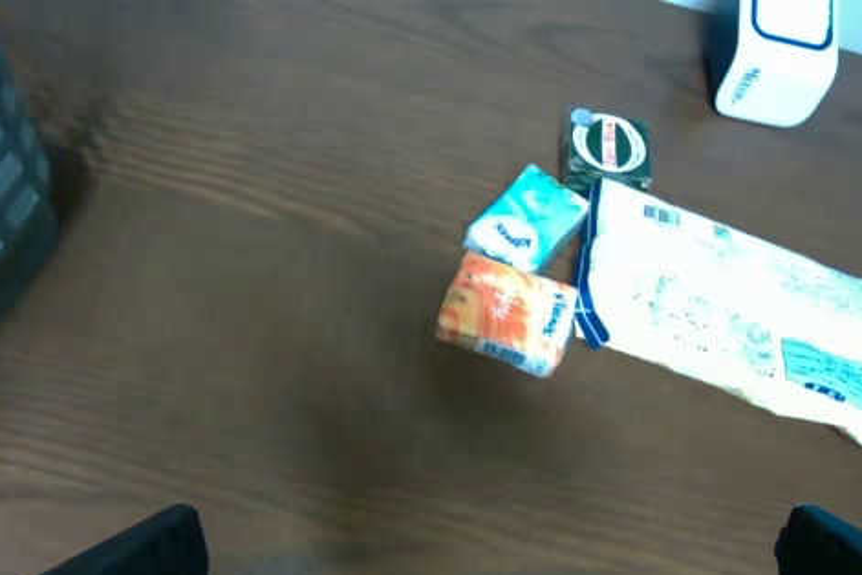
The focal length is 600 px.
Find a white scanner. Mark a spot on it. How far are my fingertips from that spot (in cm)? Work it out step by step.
Where the fingertips would meet: at (482, 540), depth: about 9.5 cm
White scanner: at (773, 35), depth: about 46.5 cm
Forward = object depth - fingertip depth = 46.5 - 9.5 = 37.0 cm
Right of the fingertips: about 22.6 cm
Down from the fingertips: about -26.6 cm
Distance = sqrt(forward^2 + right^2 + down^2) = sqrt(37.0^2 + 22.6^2 + (-26.6)^2) = 50.9 cm
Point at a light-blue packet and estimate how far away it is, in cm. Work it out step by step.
Position in the image: (529, 222)
Opposite edges: (498, 200), (557, 251)
Size in the image = sqrt((557 - 498)^2 + (251 - 200)^2) = 78 px
Physical size: about 5.0 cm
Distance = focal length * physical size / size in the image = 600 * 5.0 / 78 = 38.5 cm
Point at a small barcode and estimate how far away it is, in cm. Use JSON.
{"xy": [652, 211], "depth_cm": 38.4}
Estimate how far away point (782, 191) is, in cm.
48.0
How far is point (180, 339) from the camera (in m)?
0.330
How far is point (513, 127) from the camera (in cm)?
45.4
